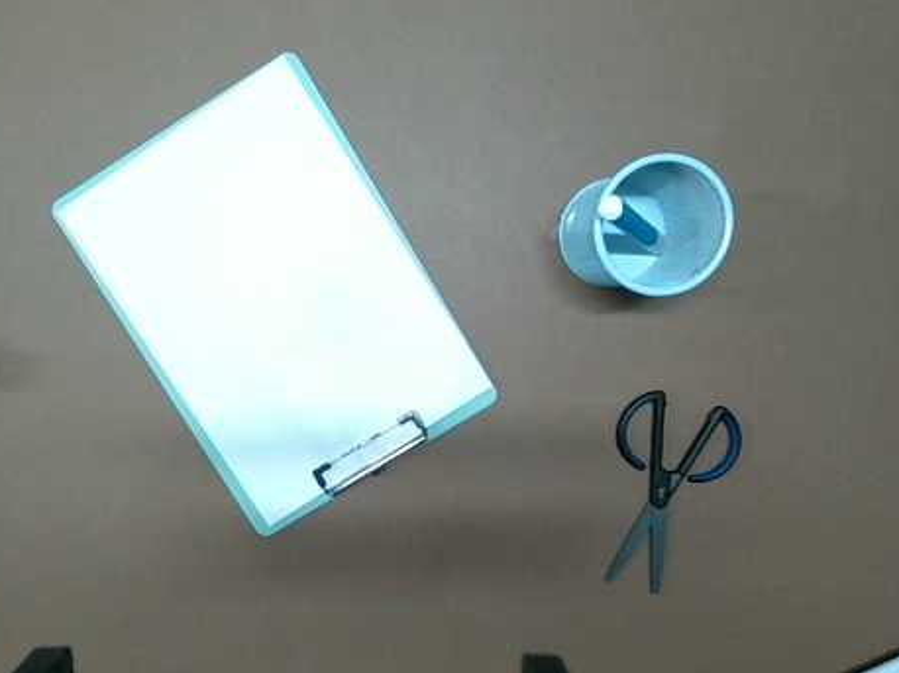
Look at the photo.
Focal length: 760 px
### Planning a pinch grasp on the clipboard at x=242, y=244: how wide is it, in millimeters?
That'd be about 220 millimeters.

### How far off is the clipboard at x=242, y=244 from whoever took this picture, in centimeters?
The clipboard at x=242, y=244 sits about 58.5 centimeters away.

